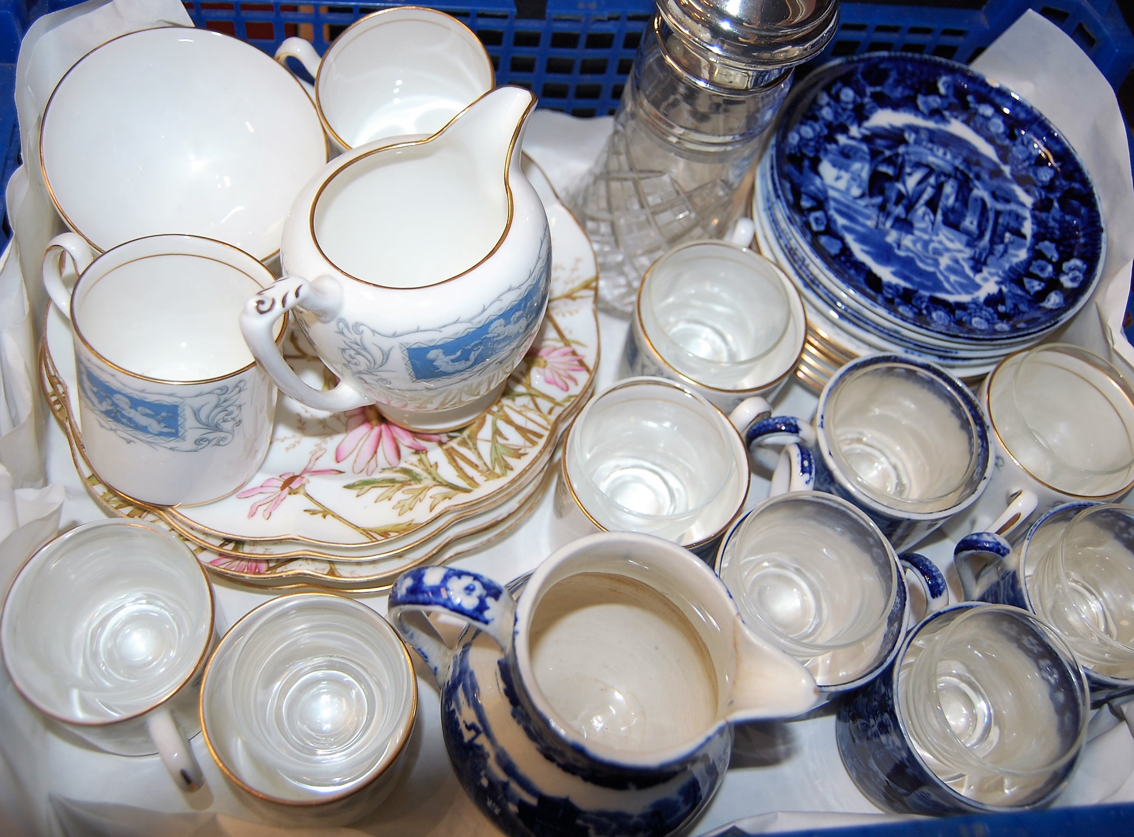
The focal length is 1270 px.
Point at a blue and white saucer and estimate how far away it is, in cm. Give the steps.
Position in the image: (937, 201)
Opposite edges: (789, 101), (1087, 299)
Size in pixels = √((1087 - 789)² + (299 - 101)²) = 358 px
Real size ≈ 13.3 cm
Depth = focal length × real size / size in pixels = 1270 × 13.3 / 358 = 47.2 cm
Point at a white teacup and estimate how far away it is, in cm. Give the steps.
Position in the image: (179, 140)
Opposite edges: (41, 137), (326, 144)
Size in pixels = √((326 - 41)² + (144 - 137)²) = 285 px
Real size ≈ 9.8 cm
Depth = focal length × real size / size in pixels = 1270 × 9.8 / 285 = 43.7 cm
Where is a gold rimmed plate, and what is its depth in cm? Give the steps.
Position in the image: (389, 460)
Opposite edges: (171, 524), (598, 355)
Size in pixels = √((598 - 171)² + (524 - 355)²) = 459 px
Real size ≈ 14.7 cm
Depth = focal length × real size / size in pixels = 1270 × 14.7 / 459 = 40.7 cm
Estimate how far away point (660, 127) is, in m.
0.436
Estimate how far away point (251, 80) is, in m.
0.441
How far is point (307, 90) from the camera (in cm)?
44.4
